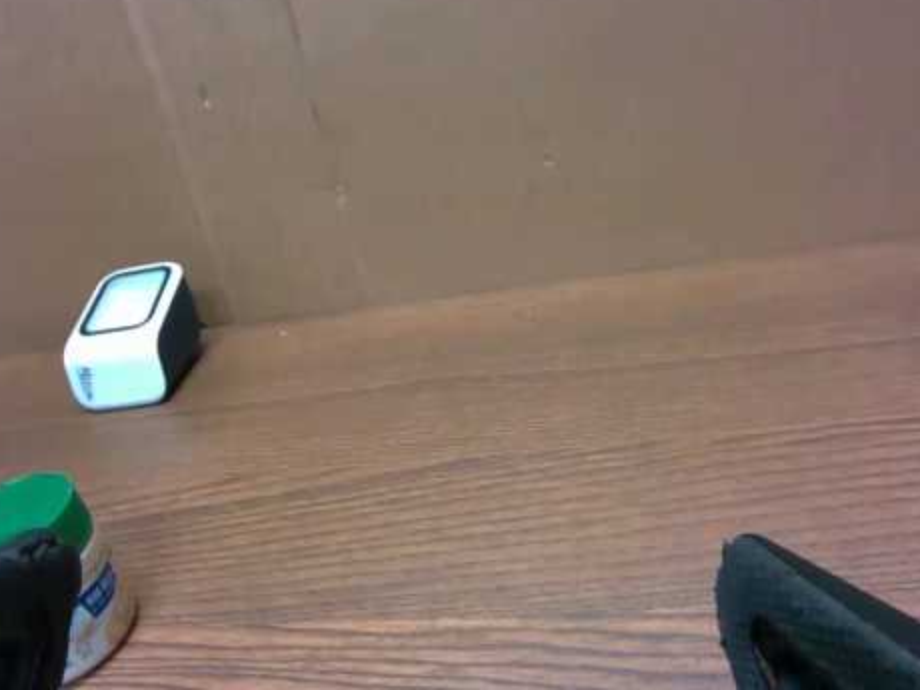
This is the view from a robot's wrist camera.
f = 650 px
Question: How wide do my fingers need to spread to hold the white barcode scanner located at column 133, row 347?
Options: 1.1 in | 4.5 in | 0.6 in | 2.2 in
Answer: 4.5 in

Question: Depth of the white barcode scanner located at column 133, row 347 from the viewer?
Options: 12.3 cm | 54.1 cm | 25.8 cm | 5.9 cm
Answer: 54.1 cm

